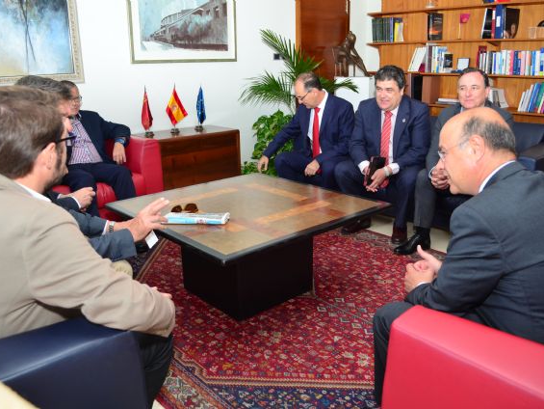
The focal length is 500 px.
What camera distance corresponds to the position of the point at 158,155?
398 centimetres

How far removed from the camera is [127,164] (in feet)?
13.2

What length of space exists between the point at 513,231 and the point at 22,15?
152 inches

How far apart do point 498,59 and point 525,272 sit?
175 inches

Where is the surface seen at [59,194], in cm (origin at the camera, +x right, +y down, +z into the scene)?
(-121, -6, 284)

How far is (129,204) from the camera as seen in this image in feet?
8.99

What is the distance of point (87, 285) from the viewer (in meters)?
1.18

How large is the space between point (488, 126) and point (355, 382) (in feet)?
3.71

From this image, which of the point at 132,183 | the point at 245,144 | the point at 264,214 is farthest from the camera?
the point at 245,144

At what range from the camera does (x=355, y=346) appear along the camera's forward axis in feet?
7.45

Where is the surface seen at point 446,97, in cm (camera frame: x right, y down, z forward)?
(199, -121, 570)

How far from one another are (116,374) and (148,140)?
2.85 m

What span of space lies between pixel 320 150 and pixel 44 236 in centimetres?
322

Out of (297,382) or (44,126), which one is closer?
(44,126)

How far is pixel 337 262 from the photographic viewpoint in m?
3.20

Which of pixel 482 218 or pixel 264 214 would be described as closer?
pixel 482 218

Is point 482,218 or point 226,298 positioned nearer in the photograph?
point 482,218

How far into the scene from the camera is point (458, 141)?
1.48m

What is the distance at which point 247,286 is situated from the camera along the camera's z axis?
8.08 ft

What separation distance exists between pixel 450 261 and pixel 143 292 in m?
0.83

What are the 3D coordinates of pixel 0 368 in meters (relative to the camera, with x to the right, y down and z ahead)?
(-0.59, 0.36, 1.08)

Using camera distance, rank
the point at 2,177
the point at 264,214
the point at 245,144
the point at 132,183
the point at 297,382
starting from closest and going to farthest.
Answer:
the point at 2,177 → the point at 297,382 → the point at 264,214 → the point at 132,183 → the point at 245,144

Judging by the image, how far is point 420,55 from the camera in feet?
18.5
